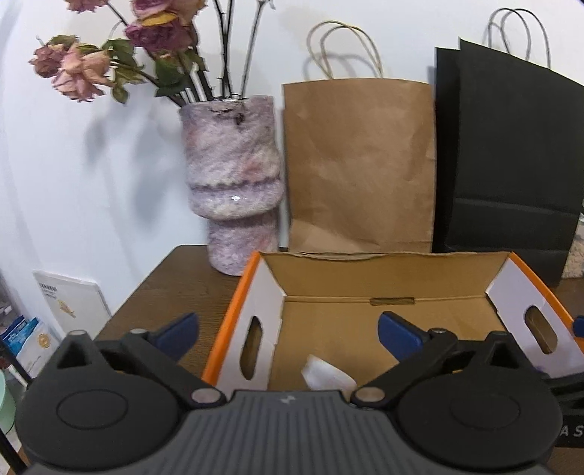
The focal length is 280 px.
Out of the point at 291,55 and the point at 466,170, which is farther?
the point at 291,55

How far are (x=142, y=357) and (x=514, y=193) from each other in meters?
0.397

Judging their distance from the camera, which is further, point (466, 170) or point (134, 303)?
point (134, 303)

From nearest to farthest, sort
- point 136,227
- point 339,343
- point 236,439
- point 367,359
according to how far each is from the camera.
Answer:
point 236,439 < point 367,359 < point 339,343 < point 136,227

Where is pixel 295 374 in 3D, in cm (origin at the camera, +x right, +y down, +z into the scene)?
(0.4, 12.6, 23.7)

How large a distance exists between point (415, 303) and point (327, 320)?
113mm

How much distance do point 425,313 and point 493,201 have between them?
16.6cm

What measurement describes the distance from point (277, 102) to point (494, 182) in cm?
31.4

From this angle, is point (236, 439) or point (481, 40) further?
point (481, 40)

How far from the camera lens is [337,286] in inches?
12.59

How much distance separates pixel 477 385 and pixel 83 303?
0.944 m

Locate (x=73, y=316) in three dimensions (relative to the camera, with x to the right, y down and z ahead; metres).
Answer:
(-0.760, 0.268, 0.725)

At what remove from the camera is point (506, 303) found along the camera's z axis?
10.29 inches

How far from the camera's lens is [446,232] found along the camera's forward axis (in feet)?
1.035

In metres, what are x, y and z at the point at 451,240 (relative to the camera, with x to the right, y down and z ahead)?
(0.201, 0.002, 0.313)

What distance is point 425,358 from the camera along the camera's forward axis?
0.073 m

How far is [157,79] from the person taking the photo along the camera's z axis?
0.272 metres

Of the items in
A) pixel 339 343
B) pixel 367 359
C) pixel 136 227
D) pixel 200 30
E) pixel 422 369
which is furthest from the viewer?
pixel 136 227

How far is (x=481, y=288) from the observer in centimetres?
30.3

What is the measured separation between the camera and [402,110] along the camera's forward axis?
0.305 meters

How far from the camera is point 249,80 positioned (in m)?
0.369

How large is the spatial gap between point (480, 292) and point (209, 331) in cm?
34.5

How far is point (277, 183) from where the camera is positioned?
356mm
